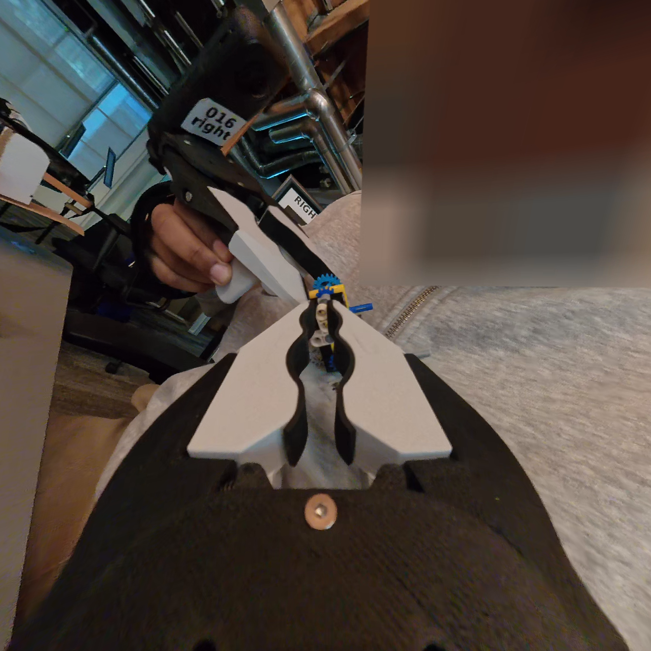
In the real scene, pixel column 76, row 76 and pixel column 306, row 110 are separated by 485 cm, point to point.
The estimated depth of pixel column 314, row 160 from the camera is 310 cm.
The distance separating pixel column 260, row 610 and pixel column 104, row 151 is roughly 699 cm.
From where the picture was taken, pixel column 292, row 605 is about 4 cm away.
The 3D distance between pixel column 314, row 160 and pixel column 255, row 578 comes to 360 cm.
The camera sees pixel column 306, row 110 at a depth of 230 cm.
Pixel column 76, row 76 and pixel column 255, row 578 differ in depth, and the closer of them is pixel column 255, row 578.
